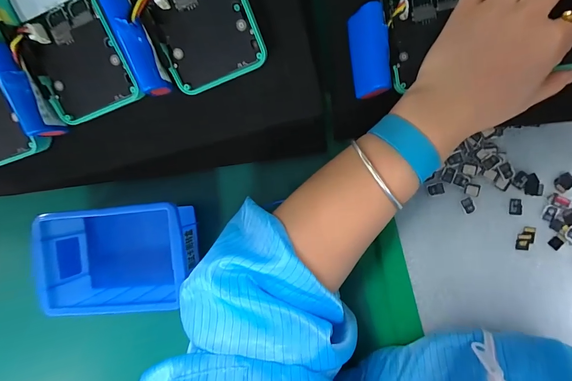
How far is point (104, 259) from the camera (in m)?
0.279
